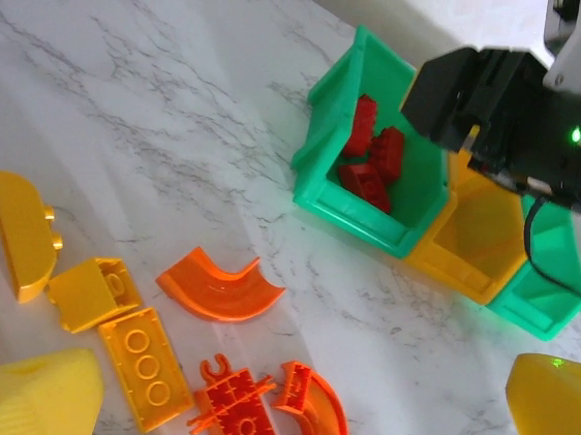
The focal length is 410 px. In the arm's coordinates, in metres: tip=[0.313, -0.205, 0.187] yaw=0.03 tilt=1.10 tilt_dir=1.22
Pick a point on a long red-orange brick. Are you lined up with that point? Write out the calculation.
Long red-orange brick: at (245, 429)
Where the gripper would land, going straight down: (123, 410)
Offset right in the picture: about 0.069 m
Offset up in the picture: about -0.007 m
Picture right, in the arm's axes = (cos(yaw), sin(yaw)) = (cos(0.03), sin(0.03)) = (1.000, 0.030)
Picture up, in the arm's axes = (-sin(yaw), cos(yaw)) = (-0.030, 1.000)
Move = offset right * picture right + offset up * picture up = 0.069 * (1.000, 0.030) + (-0.007) * (-0.030, 1.000) = (0.069, -0.005) m
New position = tip + move = (0.313, -0.205) + (0.069, -0.005) = (0.382, -0.210) m
Distance to move = sqrt(0.069^2 + (-0.005)^2) = 0.069 m
Lined up (within 0.02 m)? 0.069 >= 0.02, so no
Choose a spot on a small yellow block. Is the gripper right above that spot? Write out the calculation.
Small yellow block: at (89, 294)
Where the gripper would land, going straight down: (123, 410)
Offset right in the picture: about -0.032 m
Offset up in the picture: about 0.055 m
Picture right, in the arm's axes = (cos(yaw), sin(yaw)) = (cos(0.03), sin(0.03)) = (1.000, 0.030)
Picture up, in the arm's axes = (-sin(yaw), cos(yaw)) = (-0.030, 1.000)
Move = offset right * picture right + offset up * picture up = -0.032 * (1.000, 0.030) + 0.055 * (-0.030, 1.000) = (-0.034, 0.054) m
New position = tip + move = (0.313, -0.205) + (-0.034, 0.054) = (0.279, -0.151) m
Distance to move = sqrt((-0.034)^2 + 0.054^2) = 0.064 m
Lined up (within 0.02 m)? 0.064 >= 0.02, so no
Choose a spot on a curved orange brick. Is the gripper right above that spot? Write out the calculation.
Curved orange brick: at (219, 294)
Where the gripper would land, going straight down: (123, 410)
Offset right in the picture: about 0.045 m
Offset up in the picture: about 0.074 m
Picture right, in the arm's axes = (cos(yaw), sin(yaw)) = (cos(0.03), sin(0.03)) = (1.000, 0.030)
Picture up, in the arm's axes = (-sin(yaw), cos(yaw)) = (-0.030, 1.000)
Move = offset right * picture right + offset up * picture up = 0.045 * (1.000, 0.030) + 0.074 * (-0.030, 1.000) = (0.043, 0.075) m
New position = tip + move = (0.313, -0.205) + (0.043, 0.075) = (0.356, -0.130) m
Distance to move = sqrt(0.043^2 + 0.075^2) = 0.086 m
Lined up (within 0.02 m)? 0.086 >= 0.02, so no
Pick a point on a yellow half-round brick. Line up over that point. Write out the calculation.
Yellow half-round brick: at (18, 243)
Where the gripper would land, going straight down: (123, 410)
Offset right in the picture: about -0.070 m
Offset up in the picture: about 0.072 m
Picture right, in the arm's axes = (cos(yaw), sin(yaw)) = (cos(0.03), sin(0.03)) = (1.000, 0.030)
Picture up, in the arm's axes = (-sin(yaw), cos(yaw)) = (-0.030, 1.000)
Move = offset right * picture right + offset up * picture up = -0.070 * (1.000, 0.030) + 0.072 * (-0.030, 1.000) = (-0.072, 0.070) m
New position = tip + move = (0.313, -0.205) + (-0.072, 0.070) = (0.241, -0.135) m
Distance to move = sqrt((-0.072)^2 + 0.070^2) = 0.100 m
Lined up before the move (within 0.02 m)? 0.100 >= 0.02, so no
